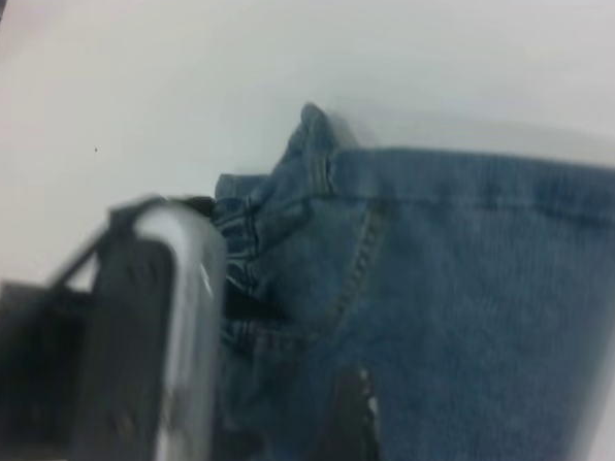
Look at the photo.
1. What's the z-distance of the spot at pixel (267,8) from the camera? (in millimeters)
451 mm
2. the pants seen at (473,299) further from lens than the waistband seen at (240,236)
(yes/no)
No
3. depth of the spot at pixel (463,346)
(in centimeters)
27.7 cm
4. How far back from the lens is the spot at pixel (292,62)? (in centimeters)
42.3 cm
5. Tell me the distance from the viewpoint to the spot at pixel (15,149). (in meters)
0.728 m
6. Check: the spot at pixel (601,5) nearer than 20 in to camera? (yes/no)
Yes
